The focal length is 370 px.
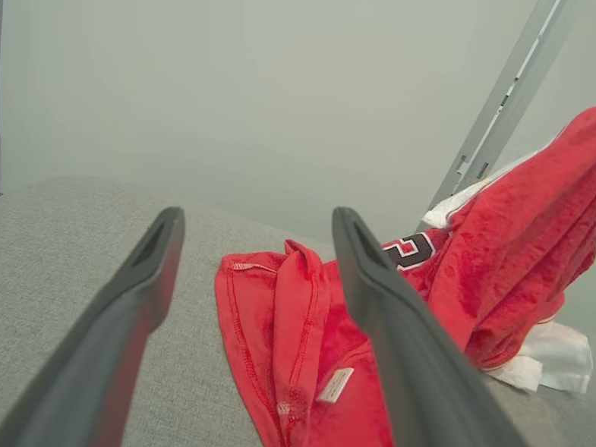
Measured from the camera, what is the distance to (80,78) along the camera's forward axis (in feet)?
2.319

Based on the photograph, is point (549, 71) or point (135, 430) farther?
point (549, 71)

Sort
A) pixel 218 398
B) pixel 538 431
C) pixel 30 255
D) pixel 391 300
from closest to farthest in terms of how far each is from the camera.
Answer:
pixel 391 300, pixel 218 398, pixel 30 255, pixel 538 431

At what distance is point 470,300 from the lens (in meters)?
0.327

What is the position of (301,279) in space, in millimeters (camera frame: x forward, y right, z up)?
(353, 2, -52)

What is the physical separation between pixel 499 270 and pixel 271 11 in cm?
60.4

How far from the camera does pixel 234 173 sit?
0.805 m

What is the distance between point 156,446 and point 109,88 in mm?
724

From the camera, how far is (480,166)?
816 mm

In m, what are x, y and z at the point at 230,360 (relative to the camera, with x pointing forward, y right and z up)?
(0.281, -0.051, -0.103)

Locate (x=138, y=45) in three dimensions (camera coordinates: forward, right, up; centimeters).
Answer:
(68.8, -31.8, 35.9)

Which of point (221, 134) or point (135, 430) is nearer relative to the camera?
point (135, 430)

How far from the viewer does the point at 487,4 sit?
2.278ft

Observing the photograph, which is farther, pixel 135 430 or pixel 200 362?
pixel 200 362

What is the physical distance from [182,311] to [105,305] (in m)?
0.254

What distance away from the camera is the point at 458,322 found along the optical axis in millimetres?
315

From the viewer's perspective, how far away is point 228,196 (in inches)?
32.57

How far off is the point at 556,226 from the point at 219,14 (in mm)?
644

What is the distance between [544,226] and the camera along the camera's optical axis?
13.30 inches

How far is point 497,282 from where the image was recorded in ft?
1.106

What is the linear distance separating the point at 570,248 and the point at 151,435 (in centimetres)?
36.1

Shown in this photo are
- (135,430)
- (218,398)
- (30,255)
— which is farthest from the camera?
(30,255)

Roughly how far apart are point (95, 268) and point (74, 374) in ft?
0.976
